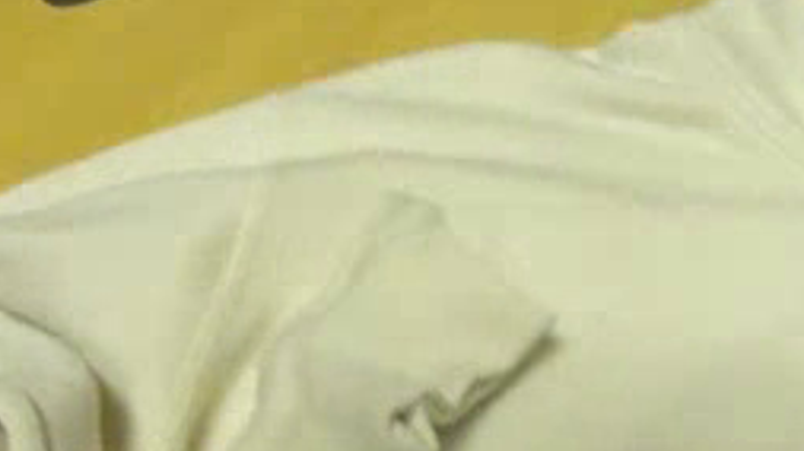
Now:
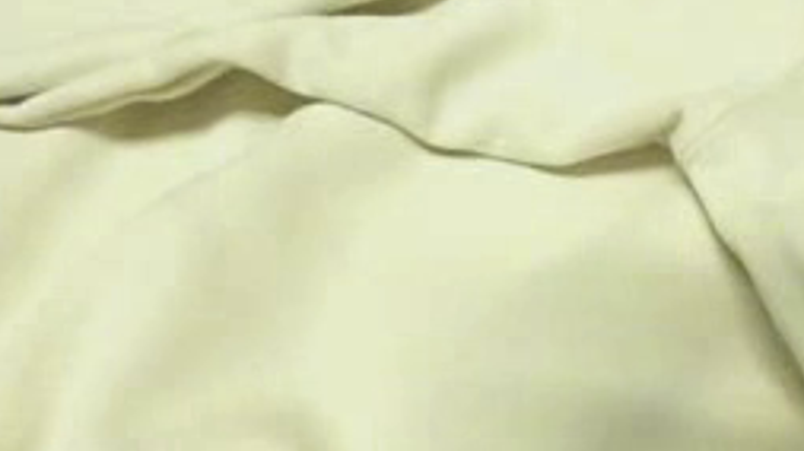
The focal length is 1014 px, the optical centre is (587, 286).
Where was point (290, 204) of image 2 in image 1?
out of view
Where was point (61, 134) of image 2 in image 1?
out of view
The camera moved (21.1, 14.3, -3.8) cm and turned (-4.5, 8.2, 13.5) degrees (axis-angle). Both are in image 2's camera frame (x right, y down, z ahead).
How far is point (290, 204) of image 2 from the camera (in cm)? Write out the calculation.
Same point in image 1: out of view, so can't triangulate
Depth by eye ≈ 23.7 cm
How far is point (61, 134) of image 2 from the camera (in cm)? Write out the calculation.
Same point in image 1: out of view, so can't triangulate
Depth by eye ≈ 25.9 cm
